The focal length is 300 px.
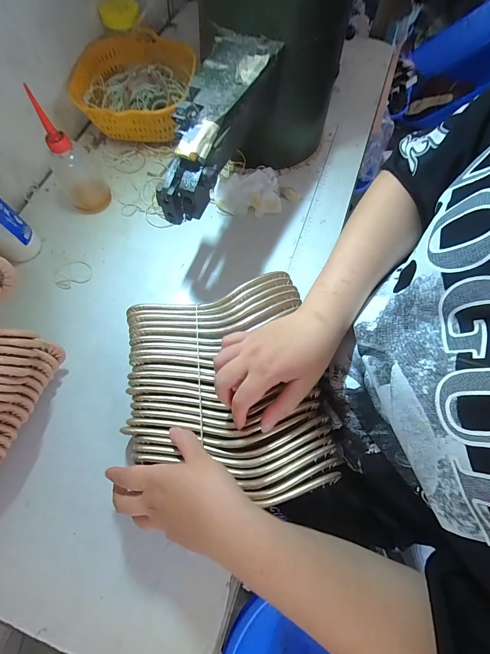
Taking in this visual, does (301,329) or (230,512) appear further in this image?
(301,329)

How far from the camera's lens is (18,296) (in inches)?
16.93

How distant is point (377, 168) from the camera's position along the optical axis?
1298mm

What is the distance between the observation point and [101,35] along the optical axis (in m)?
0.530

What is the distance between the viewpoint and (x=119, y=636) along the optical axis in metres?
0.308

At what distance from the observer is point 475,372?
0.594ft

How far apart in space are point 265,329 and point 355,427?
13.9 cm

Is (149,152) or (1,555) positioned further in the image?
(149,152)

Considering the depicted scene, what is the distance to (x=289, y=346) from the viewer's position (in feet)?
0.942

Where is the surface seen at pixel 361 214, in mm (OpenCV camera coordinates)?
(134, -130, 341)

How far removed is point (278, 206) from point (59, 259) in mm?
365

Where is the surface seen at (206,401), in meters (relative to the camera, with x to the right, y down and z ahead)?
(-0.045, 0.087, 0.346)

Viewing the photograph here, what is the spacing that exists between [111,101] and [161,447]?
57.4 cm

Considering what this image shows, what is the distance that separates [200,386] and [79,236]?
0.336 meters

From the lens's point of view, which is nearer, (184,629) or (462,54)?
(184,629)

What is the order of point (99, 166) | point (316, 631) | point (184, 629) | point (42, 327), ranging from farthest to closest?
point (99, 166)
point (42, 327)
point (184, 629)
point (316, 631)

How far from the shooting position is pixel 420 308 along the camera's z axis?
0.228 meters

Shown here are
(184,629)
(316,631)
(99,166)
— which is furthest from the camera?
(99,166)

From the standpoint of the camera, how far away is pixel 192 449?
11.71 inches

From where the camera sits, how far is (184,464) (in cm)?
28.0

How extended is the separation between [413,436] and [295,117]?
1.809 ft

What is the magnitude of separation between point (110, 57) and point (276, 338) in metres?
0.628

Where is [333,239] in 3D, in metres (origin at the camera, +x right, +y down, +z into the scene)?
(0.148, -0.146, 0.491)
